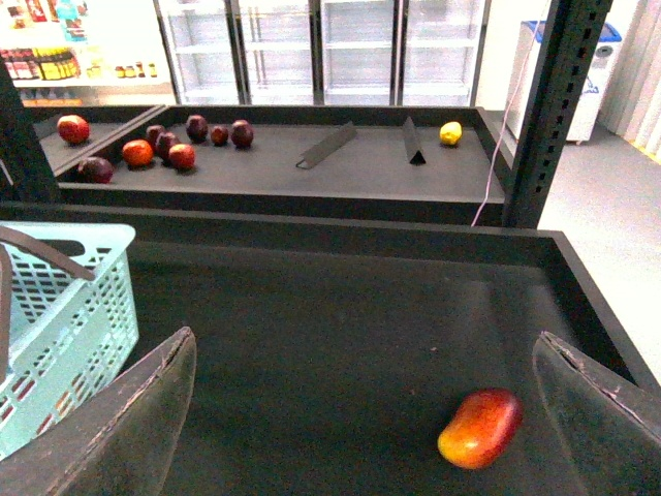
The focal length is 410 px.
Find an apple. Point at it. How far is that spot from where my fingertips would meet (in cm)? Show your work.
Where the fingertips would meet: at (362, 345), depth: about 10.0 cm
Apple: at (72, 126), depth: about 142.2 cm
Ahead = object depth - fingertip depth = 142.2 - 10.0 = 132.2 cm
Right of the fingertips: about -90.8 cm
Down from the fingertips: about -46.4 cm
Distance = sqrt(ahead^2 + right^2 + down^2) = sqrt(132.2^2 + (-90.8)^2 + (-46.4)^2) = 167.0 cm
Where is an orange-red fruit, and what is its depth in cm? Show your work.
Location: (488, 419)
Edges: (456, 465), (507, 391)
Apparent span = sqrt((507 - 456)^2 + (465 - 391)^2) = 90 px
Actual span: about 10.7 cm
Distance = focal length * actual span / apparent span = 410 * 10.7 / 90 = 48.7 cm
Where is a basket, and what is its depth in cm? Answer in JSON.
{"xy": [69, 341], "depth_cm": 44.9}
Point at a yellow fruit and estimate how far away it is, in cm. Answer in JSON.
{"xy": [450, 133], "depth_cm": 130.2}
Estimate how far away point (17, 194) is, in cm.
90.9
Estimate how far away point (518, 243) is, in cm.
76.4
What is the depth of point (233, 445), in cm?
49.6
